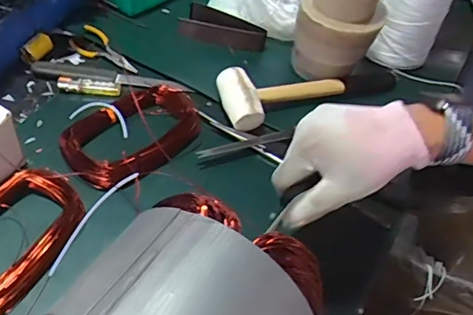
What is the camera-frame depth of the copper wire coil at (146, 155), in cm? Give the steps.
Edge pixels: (71, 170), (193, 103)
Actual span parallel to the image plane ~ 17.5 cm
Apparent span = sqrt((193 - 71)**2 + (170 - 103)**2) = 139 px
Focal length ~ 490 px
Depth = focal length * actual span / apparent span = 490 * 17.5 / 139 = 61.7 cm
